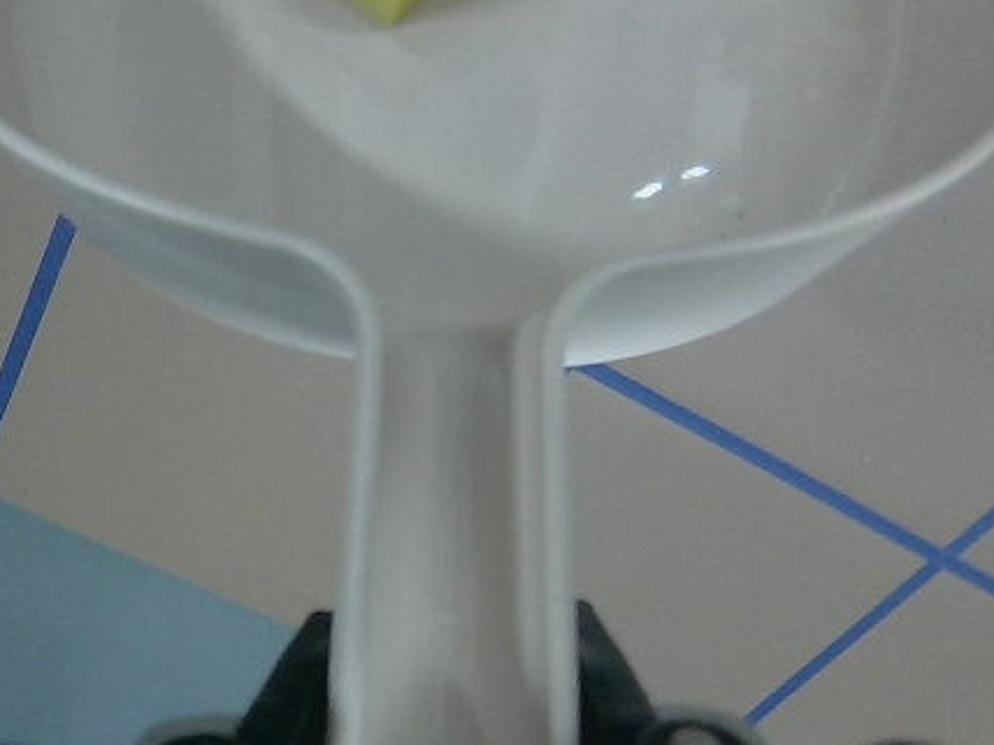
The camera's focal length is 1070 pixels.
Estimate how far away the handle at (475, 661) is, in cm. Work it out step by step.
Actual size ≈ 2.9 cm
Edges: (333, 668), (574, 657)
Size in pixels = √((574 − 333)² + (668 − 657)²) = 241 px
Depth = focal length × actual size ÷ size in pixels = 1070 × 2.9 ÷ 241 = 12.9 cm
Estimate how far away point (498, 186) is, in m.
0.234
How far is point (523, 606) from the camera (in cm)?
13.8
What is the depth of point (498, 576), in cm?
14.2
